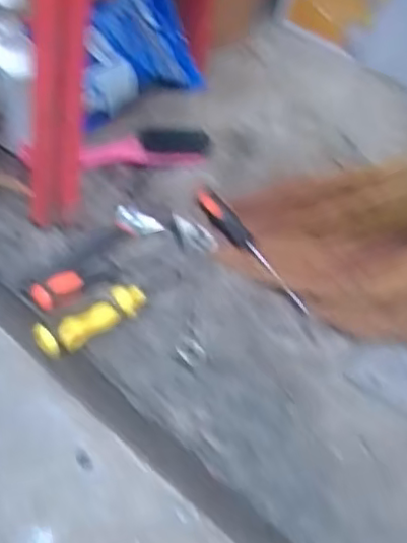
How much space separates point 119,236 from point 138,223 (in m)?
0.026

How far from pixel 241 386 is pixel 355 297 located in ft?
0.508

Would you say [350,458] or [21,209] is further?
[21,209]

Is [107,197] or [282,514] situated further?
[107,197]

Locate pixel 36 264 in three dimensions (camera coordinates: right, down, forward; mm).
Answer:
(-180, -8, 694)

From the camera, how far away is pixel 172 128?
82.2cm

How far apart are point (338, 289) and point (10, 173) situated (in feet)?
1.307

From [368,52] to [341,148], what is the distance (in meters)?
0.178

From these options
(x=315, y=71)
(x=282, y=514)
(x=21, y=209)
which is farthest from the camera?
(x=315, y=71)

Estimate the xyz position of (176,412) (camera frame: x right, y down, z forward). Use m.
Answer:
(-0.027, 0.126, 0.605)

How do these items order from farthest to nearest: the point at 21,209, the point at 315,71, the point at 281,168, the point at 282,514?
the point at 315,71, the point at 281,168, the point at 21,209, the point at 282,514

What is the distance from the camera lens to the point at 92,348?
631 mm

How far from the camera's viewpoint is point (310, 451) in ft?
1.989

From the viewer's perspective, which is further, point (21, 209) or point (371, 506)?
point (21, 209)

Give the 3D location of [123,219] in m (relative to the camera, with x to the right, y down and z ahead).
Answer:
(-0.089, -0.057, 0.719)

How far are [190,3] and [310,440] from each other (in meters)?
0.668

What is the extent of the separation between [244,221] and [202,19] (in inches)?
16.55

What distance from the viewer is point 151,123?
821mm

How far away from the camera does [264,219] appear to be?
734 mm

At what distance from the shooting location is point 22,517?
595 millimetres

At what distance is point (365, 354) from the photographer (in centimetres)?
68.0

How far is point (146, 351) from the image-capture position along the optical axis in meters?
0.635

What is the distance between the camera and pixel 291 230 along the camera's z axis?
2.377 feet
